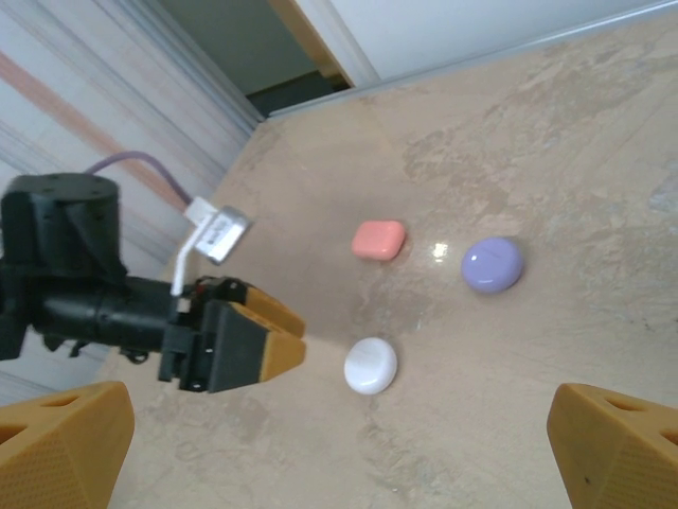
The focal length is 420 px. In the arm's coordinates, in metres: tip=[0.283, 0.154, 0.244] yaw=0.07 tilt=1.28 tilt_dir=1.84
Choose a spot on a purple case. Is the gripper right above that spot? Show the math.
Purple case: pixel (493, 264)
Spot straight below the gripper: below the image
Offset right in the image ≈ 0.011 m
Offset up in the image ≈ 0.188 m
Image right, in the arm's axes = (cos(yaw), sin(yaw)) = (cos(0.07), sin(0.07)) = (0.998, 0.070)
Image up, in the arm's axes = (-sin(yaw), cos(yaw)) = (-0.070, 0.998)
Move = offset right · image right + offset up · image up = 0.011 · (0.998, 0.070) + 0.188 · (-0.070, 0.998) = (-0.002, 0.188) m
Target = tip + move = (0.283, 0.154) + (-0.002, 0.188) = (0.281, 0.342) m
Length of the move = √((-0.002)² + 0.188²) = 0.188 m
Lined up (within 0.02 m)? 0.188 ≥ 0.02, so no
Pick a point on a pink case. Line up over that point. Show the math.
Pink case: pixel (378, 240)
Spot straight below the gripper: below the image
Offset right in the image ≈ -0.089 m
Offset up in the image ≈ 0.274 m
Image right, in the arm's axes = (cos(yaw), sin(yaw)) = (cos(0.07), sin(0.07)) = (0.998, 0.070)
Image up, in the arm's axes = (-sin(yaw), cos(yaw)) = (-0.070, 0.998)
Move = offset right · image right + offset up · image up = -0.089 · (0.998, 0.070) + 0.274 · (-0.070, 0.998) = (-0.108, 0.267) m
Target = tip + move = (0.283, 0.154) + (-0.108, 0.267) = (0.175, 0.421) m
Length of the move = √((-0.108)² + 0.267²) = 0.288 m
Lined up to begin with (within 0.02 m)? 0.288 ≥ 0.02, so no
